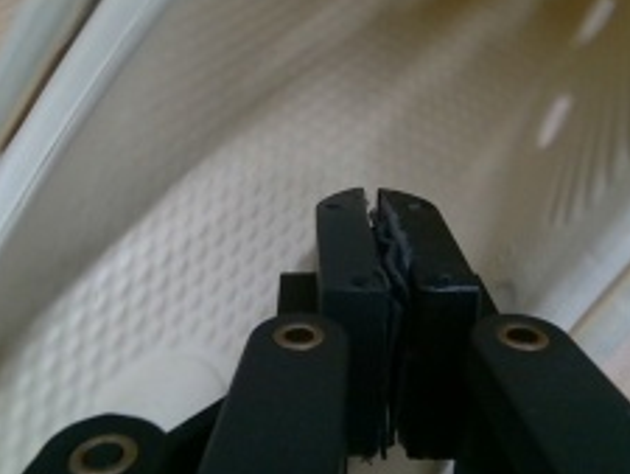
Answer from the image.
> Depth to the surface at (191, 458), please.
66 millimeters.
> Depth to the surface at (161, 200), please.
129 millimeters.
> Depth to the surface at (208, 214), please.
131 millimeters.
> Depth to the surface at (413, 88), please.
157 millimeters.
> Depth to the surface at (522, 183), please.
161 millimeters.
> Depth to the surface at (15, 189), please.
110 millimeters.
